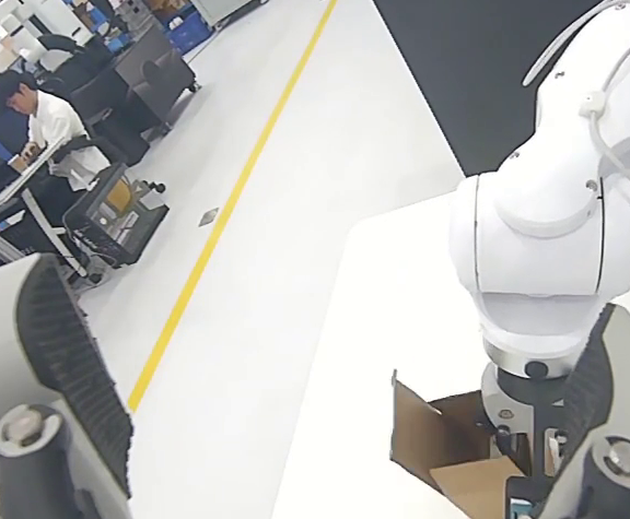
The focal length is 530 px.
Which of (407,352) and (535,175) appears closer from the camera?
(535,175)

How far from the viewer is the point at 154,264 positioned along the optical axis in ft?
9.661

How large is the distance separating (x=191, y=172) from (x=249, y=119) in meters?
0.538

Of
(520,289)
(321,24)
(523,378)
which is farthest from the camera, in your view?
(321,24)

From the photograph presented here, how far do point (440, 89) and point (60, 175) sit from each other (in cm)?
268.6

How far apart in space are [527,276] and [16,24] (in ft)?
15.949

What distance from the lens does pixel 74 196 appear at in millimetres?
3236

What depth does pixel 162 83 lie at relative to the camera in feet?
15.103

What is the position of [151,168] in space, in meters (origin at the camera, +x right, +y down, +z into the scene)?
(-1.303, -0.722, 4.219)

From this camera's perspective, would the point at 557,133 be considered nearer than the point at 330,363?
Yes

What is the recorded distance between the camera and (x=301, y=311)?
1941mm

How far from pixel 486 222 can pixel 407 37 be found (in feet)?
3.567

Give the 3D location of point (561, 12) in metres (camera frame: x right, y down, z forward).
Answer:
(0.527, -0.529, 1.108)

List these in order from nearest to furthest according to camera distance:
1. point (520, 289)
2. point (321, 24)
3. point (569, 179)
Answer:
point (569, 179) → point (520, 289) → point (321, 24)

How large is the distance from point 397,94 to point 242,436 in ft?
6.088

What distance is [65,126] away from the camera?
317.0 centimetres

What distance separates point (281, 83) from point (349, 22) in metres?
0.670

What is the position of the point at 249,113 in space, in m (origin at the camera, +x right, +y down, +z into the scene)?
(-0.458, -1.032, 3.741)

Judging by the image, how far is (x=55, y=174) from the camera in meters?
3.231

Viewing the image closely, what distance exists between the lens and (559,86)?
0.301 m

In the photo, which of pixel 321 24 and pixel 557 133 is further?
pixel 321 24

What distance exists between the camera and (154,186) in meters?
3.610

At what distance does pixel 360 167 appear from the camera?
2.410 meters
